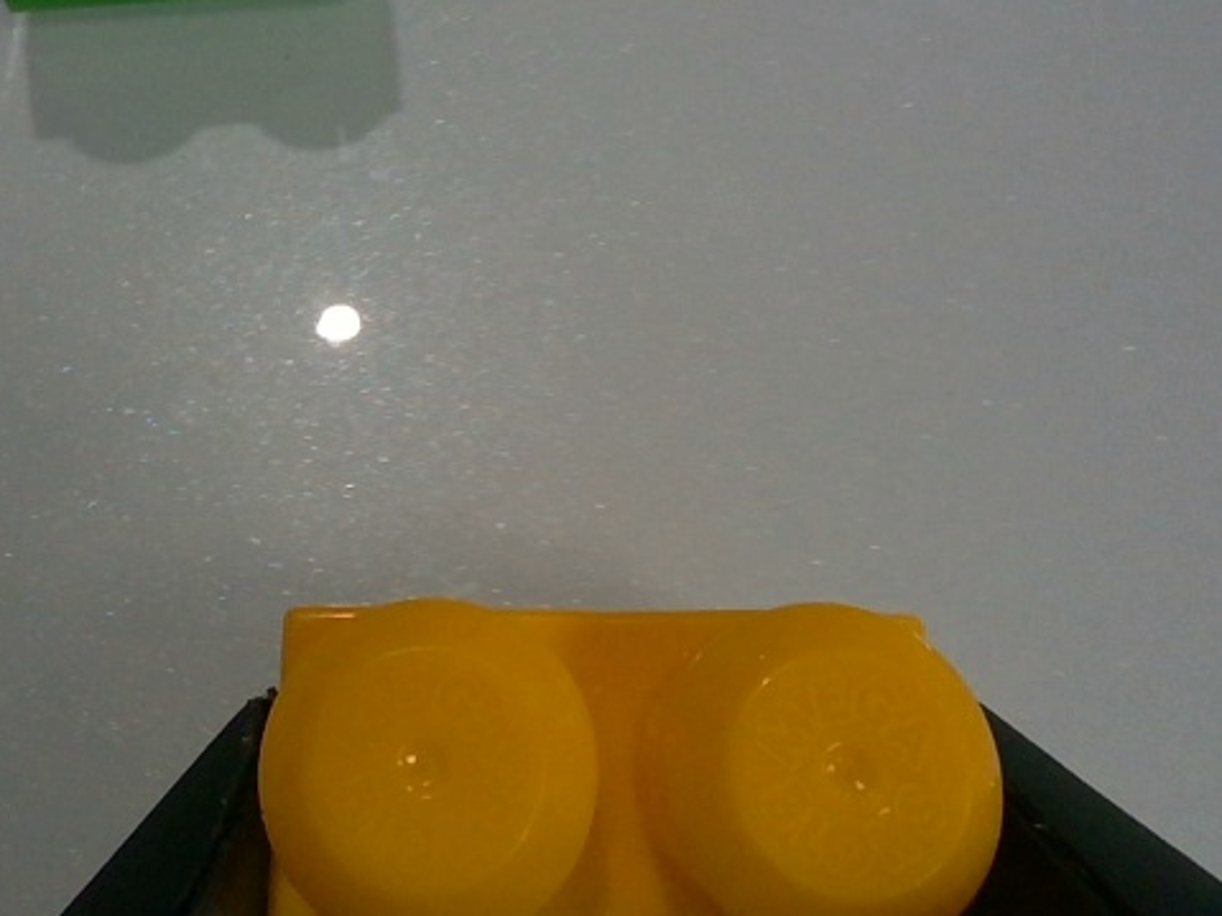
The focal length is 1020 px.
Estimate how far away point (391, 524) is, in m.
0.150
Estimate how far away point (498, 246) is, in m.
0.166
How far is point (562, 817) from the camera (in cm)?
7.4
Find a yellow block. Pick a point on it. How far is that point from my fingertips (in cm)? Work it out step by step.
Where the fingertips would meet: pixel (561, 686), depth ≈ 10.2 cm
Yellow block: pixel (723, 782), depth ≈ 7.5 cm
Ahead = object depth − fingertip depth = 7.5 − 10.2 = -2.7 cm
Right of the fingertips ≈ 1.0 cm
Down from the fingertips ≈ 0.1 cm
Distance = √(ahead² + right² + down²) = √((-2.7)² + 1.0² + 0.1²) = 2.9 cm
